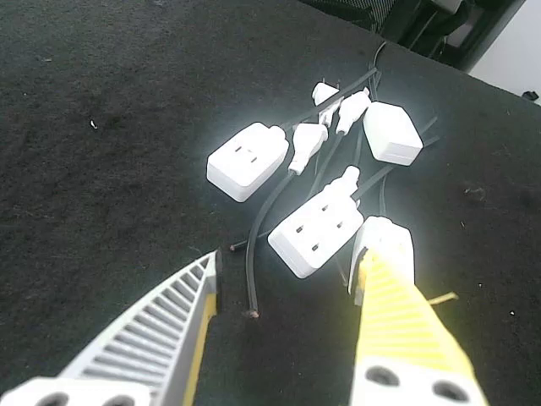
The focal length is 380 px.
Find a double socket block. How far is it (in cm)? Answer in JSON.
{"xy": [317, 233], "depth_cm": 19.6}
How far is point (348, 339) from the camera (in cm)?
19.9
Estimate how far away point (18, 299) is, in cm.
17.4
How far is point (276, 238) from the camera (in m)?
0.196
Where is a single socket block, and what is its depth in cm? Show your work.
Pixel: (248, 161)
Edge pixels: (230, 139), (268, 179)
Apparent size = sqrt((268 - 230)^2 + (179 - 139)^2) = 55 px
Real size ≈ 3.3 cm
Depth = focal length * real size / apparent size = 380 * 3.3 / 55 = 22.8 cm
